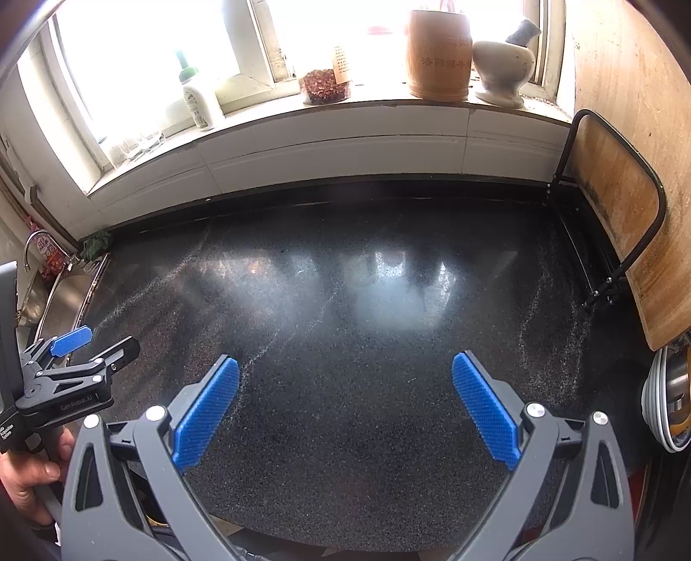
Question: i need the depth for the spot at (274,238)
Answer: It's 430 millimetres away.

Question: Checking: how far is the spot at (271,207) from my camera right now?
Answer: It's 473 millimetres away.

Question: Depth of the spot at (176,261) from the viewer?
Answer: Its depth is about 444 millimetres.

